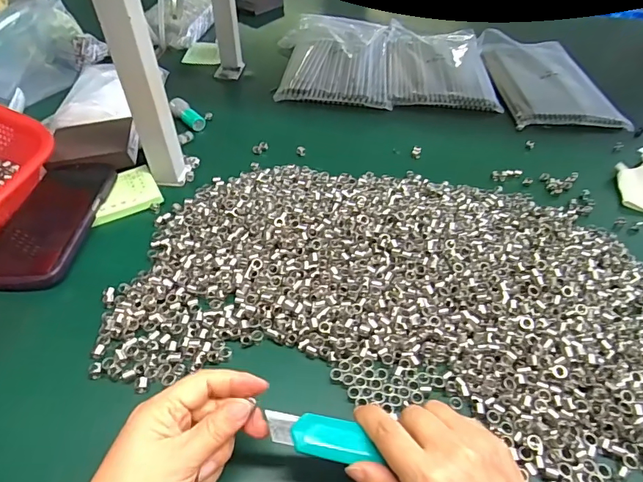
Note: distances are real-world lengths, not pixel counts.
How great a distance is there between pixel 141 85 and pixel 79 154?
5.67 inches

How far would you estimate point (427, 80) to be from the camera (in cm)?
73.2

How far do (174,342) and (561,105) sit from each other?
65.8cm

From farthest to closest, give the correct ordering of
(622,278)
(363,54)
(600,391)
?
(363,54)
(622,278)
(600,391)

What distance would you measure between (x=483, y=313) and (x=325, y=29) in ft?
2.263

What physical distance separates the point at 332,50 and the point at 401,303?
598mm

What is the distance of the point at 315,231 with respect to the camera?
446 millimetres

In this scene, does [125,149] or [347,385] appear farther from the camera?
[125,149]

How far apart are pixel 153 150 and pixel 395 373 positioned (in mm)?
360

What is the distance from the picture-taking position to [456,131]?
0.654 metres

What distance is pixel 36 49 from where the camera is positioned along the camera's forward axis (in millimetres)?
763

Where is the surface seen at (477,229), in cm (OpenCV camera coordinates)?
(17.2, -1.3, 46.7)

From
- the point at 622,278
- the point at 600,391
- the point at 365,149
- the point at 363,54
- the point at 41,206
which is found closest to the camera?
the point at 600,391

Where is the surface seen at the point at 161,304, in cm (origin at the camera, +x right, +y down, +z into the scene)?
(-14.2, 5.7, 40.7)

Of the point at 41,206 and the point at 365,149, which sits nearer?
the point at 41,206

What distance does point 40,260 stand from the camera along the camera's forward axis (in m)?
0.449

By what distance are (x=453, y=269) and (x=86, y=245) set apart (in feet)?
1.261

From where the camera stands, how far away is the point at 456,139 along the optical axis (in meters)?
0.637

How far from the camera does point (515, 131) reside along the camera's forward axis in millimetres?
667

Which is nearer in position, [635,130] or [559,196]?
[559,196]

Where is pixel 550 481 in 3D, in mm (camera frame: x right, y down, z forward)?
(159, 168, 291)

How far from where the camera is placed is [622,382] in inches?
13.04

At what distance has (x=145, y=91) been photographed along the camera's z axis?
463mm
